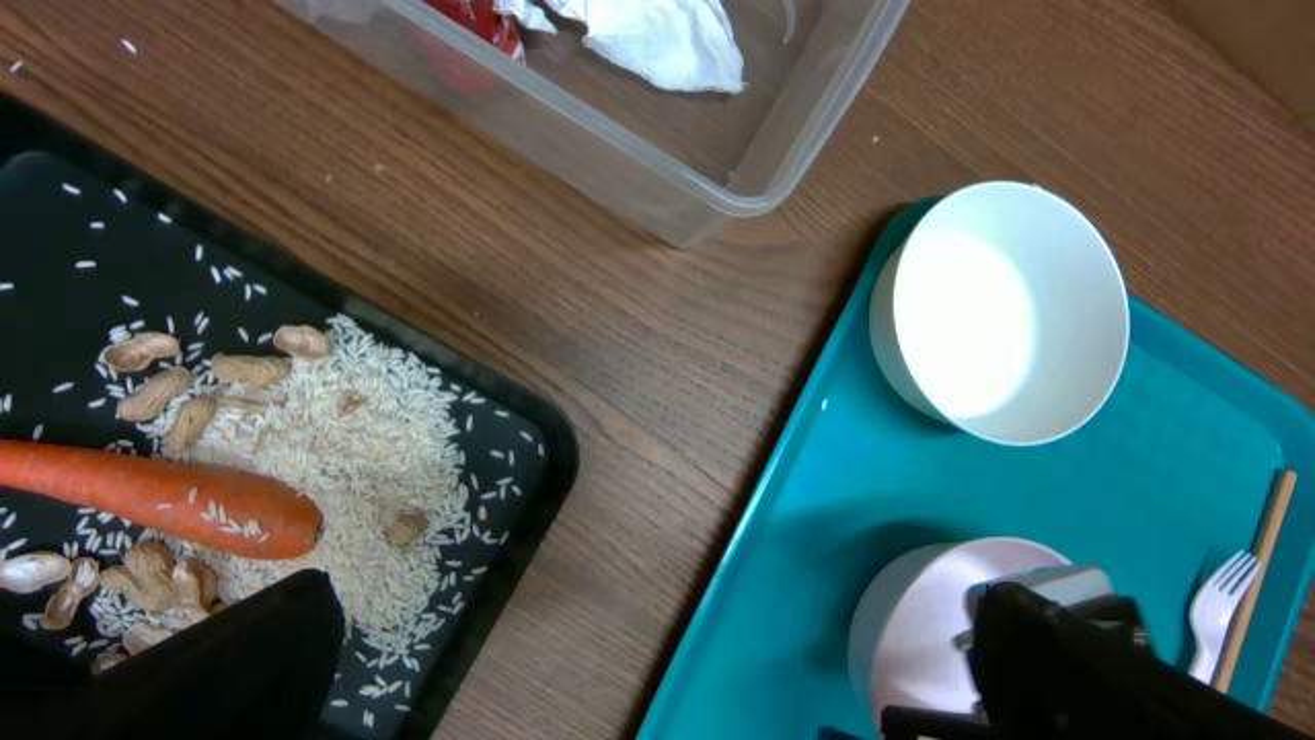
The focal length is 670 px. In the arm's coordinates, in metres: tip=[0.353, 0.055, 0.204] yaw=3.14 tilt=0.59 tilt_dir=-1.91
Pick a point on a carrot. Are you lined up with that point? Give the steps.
Carrot: at (138, 490)
Spot straight below the gripper: (557, 490)
Gap right in the picture ≈ -0.159 m
Gap up in the picture ≈ 0.002 m
Picture right, in the arm's axes = (cos(yaw), sin(yaw)) = (cos(3.14), sin(3.14)) = (-1.000, 0.002)
Picture up, in the arm's axes = (-sin(yaw), cos(yaw)) = (-0.002, -1.000)
Move = gap right × picture right + gap up × picture up = -0.159 × (-1.000, 0.002) + 0.002 × (-0.002, -1.000) = (0.159, -0.002) m
New position = tip + move = (0.353, 0.055) + (0.159, -0.002) = (0.512, 0.053) m
Length of the move = √(0.159² + (-0.002)²) = 0.159 m
Lined up (within 0.02 m)? 0.159 ≥ 0.02, so no
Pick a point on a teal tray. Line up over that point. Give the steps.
Teal tray: at (1139, 494)
Spot straight below the gripper: (557, 490)
Gap right in the picture ≈ 0.315 m
Gap up in the picture ≈ -0.006 m
Picture right, in the arm's axes = (cos(yaw), sin(yaw)) = (cos(3.14), sin(3.14)) = (-1.000, 0.002)
Picture up, in the arm's axes = (-sin(yaw), cos(yaw)) = (-0.002, -1.000)
Move = gap right × picture right + gap up × picture up = 0.315 × (-1.000, 0.002) + (-0.006) × (-0.002, -1.000) = (-0.315, 0.007) m
New position = tip + move = (0.353, 0.055) + (-0.315, 0.007) = (0.038, 0.062) m
Length of the move = √((-0.315)² + 0.007²) = 0.315 m
Lined up before moving (within 0.02 m)? 0.315 ≥ 0.02, so no
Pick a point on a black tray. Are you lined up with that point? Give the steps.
Black tray: at (70, 301)
Spot straight below the gripper: (557, 490)
Gap right in the picture ≈ -0.196 m
Gap up in the picture ≈ 0.077 m
Picture right, in the arm's axes = (cos(yaw), sin(yaw)) = (cos(3.14), sin(3.14)) = (-1.000, 0.002)
Picture up, in the arm's axes = (-sin(yaw), cos(yaw)) = (-0.002, -1.000)
Move = gap right × picture right + gap up × picture up = -0.196 × (-1.000, 0.002) + 0.077 × (-0.002, -1.000) = (0.196, -0.077) m
New position = tip + move = (0.353, 0.055) + (0.196, -0.077) = (0.549, -0.022) m
Length of the move = √(0.196² + (-0.077)²) = 0.211 m
Lined up (within 0.02 m)? 0.211 ≥ 0.02, so no
